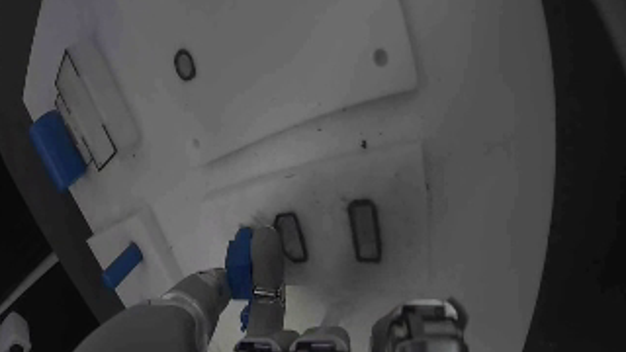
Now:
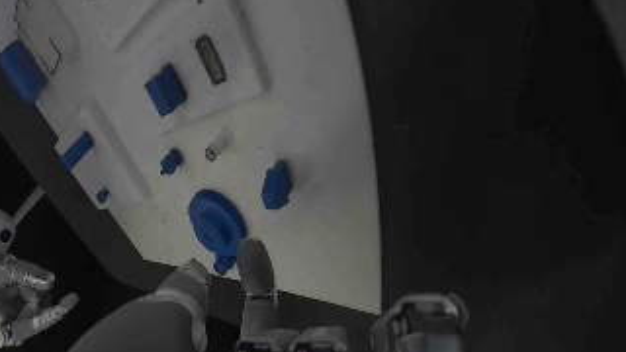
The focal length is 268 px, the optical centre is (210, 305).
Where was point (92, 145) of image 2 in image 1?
[140, 261]
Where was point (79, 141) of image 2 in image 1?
[124, 255]
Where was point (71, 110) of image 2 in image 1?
[117, 211]
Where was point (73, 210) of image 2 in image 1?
[97, 301]
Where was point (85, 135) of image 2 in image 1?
[132, 248]
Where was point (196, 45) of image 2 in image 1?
[346, 206]
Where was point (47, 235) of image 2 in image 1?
[61, 304]
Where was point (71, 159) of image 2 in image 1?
[114, 276]
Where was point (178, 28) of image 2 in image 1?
[320, 171]
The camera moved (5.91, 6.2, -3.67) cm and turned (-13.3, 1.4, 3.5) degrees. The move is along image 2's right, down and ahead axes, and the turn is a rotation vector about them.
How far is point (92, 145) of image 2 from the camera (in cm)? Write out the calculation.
In image 1: (140, 261)
Lens distortion: too large to triangulate
Depth ≈ 26.5 cm
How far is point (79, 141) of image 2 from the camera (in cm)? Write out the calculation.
In image 1: (124, 255)
Lens distortion: too large to triangulate
Depth ≈ 25.0 cm
